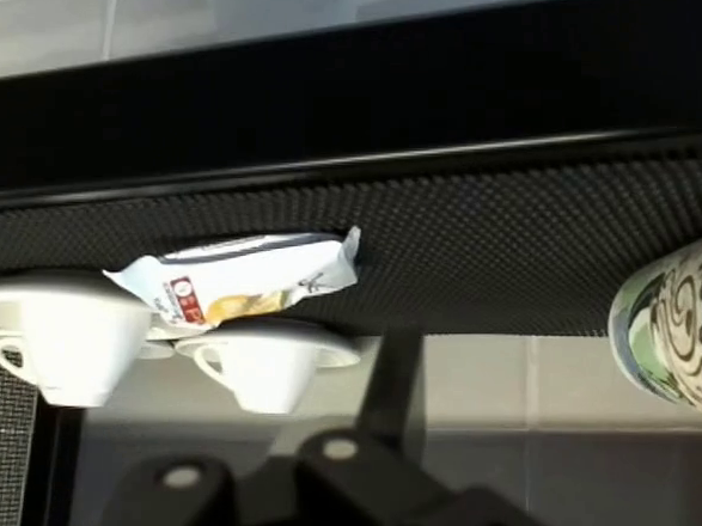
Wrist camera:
Q1. Distance of the point at (423, 73) from the lens (cm)?
A1. 27.5

Q2. how far away is the tilted patterned paper cup at pixel (664, 331) from the camera in this shot
Measure in cm.
A2. 29.3

Q3. In this image, which is closer: the snack packet at pixel (246, 279) or the point at (8, 414)?
A3. snack packet at pixel (246, 279)

Q4. The point at (0, 512) or the point at (341, 295): which one is farther away from the camera?
A4. point at (0, 512)

Q5. What depth would a depth sensor at the camera report for the point at (10, 299) (cm)?
A5. 44.2

